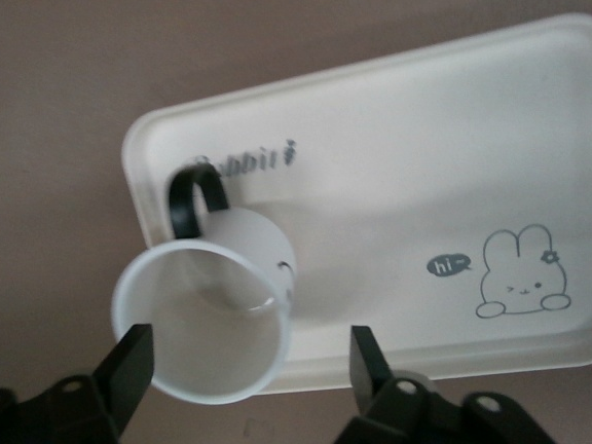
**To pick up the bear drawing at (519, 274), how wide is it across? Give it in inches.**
around 1.9 in

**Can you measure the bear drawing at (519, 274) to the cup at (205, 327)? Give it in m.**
around 0.210 m

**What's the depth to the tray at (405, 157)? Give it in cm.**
around 25.2 cm

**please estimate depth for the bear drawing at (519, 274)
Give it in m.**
around 0.260 m

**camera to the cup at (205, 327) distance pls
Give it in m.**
around 0.264 m

